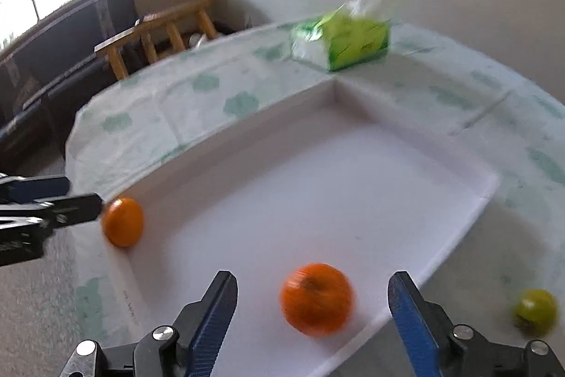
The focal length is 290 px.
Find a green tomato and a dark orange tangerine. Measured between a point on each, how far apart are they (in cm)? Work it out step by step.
Green tomato: pixel (536, 310), depth ≈ 13.2 cm
Dark orange tangerine: pixel (317, 299), depth ≈ 14.5 cm
Difference in the image plane ≈ 14.4 cm
Depth difference = 14.5 - 13.2 = 1.3 cm
Distance = √(difference in the image plane² + depth difference²) = √(14.4² + 1.3²) = 14.5 cm
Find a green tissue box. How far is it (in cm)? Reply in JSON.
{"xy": [342, 39], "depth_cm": 34.9}
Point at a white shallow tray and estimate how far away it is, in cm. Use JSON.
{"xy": [360, 148], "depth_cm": 26.5}
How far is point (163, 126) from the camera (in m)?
0.316
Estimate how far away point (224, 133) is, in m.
0.254
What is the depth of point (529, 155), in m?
0.260
